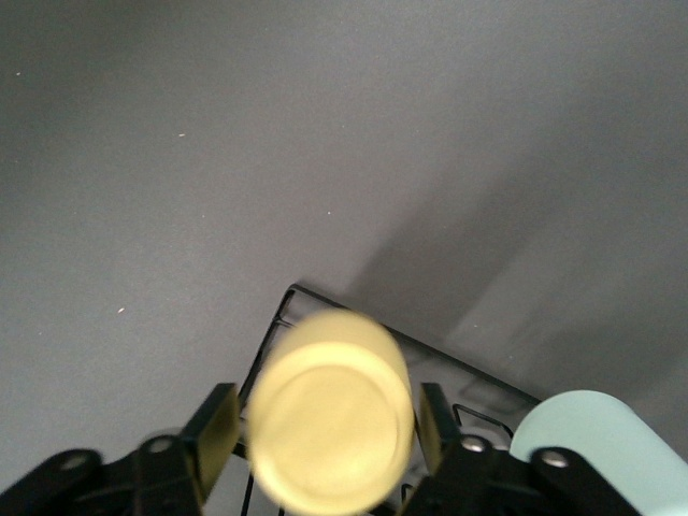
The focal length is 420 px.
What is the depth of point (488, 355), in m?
0.30
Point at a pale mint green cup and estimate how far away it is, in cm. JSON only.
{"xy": [602, 445], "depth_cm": 18.5}
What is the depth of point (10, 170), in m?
0.28
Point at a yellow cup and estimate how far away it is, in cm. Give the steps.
Position in the image: (330, 425)
Edges: (246, 412), (413, 412)
Size in pixels = 413 - 246 = 167 px
True size ≈ 6.1 cm
Depth = focal length × true size / size in pixels = 420 × 6.1 / 167 = 15.3 cm
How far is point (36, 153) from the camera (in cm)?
28.0
